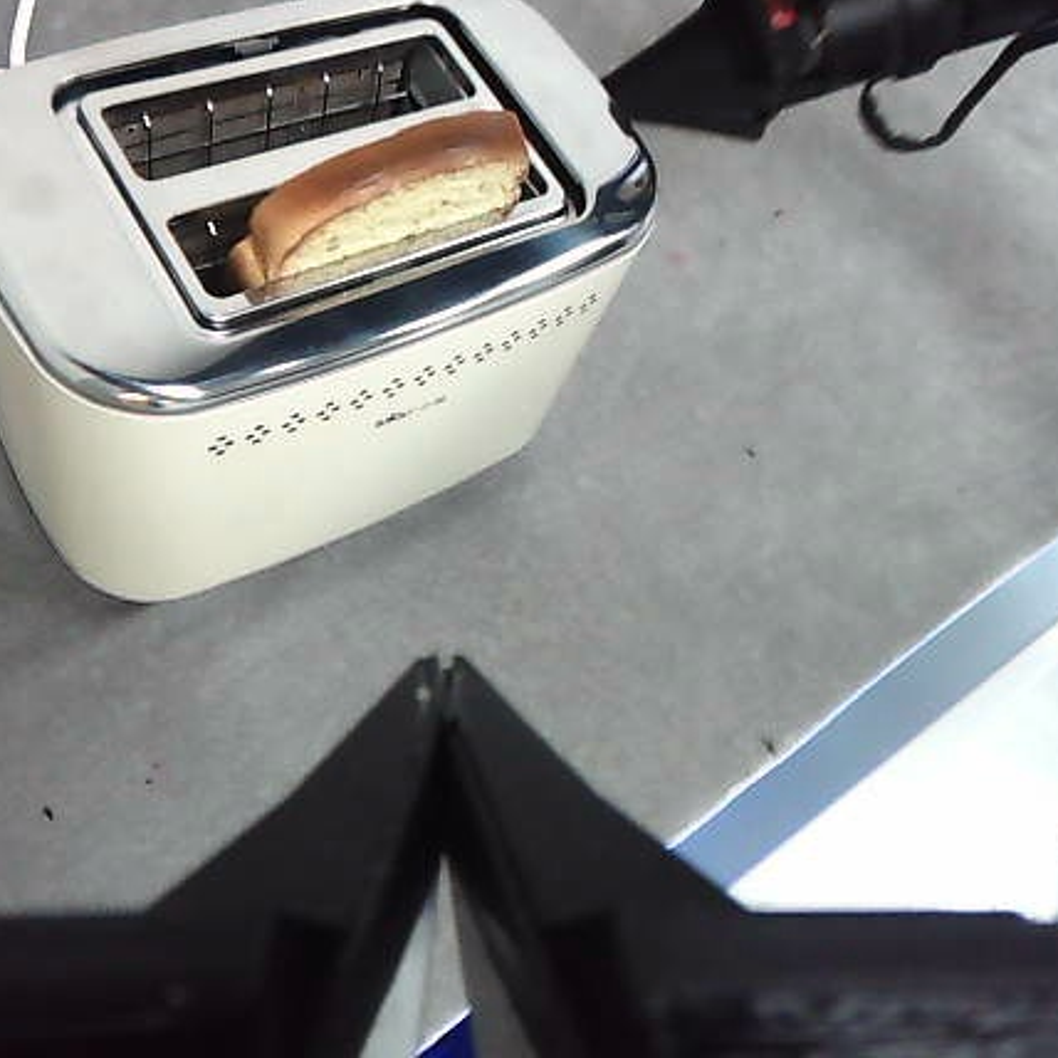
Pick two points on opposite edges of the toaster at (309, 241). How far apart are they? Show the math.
Physical span: about 21.9 cm
Endpoints: (252, 10), (379, 518)
Apparent span = sqrt((379 - 252)^2 + (518 - 10)^2) = 524 px
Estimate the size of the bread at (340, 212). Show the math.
Physical span: about 10.1 cm
Endpoints: (234, 250), (525, 147)
Apparent span = sqrt((525 - 234)^2 + (250 - 147)^2) = 309 px
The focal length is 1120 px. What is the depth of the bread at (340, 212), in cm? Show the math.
Distance = focal length * physical span / apparent span = 1120 * 10.1 / 309 = 36.6 cm
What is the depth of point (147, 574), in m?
0.454
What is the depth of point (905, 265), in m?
0.710
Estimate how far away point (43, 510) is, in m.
0.460
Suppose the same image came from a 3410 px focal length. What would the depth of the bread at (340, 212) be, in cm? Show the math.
Distance = focal length * physical span / apparent span = 3410 * 10.1 / 309 = 111.5 cm
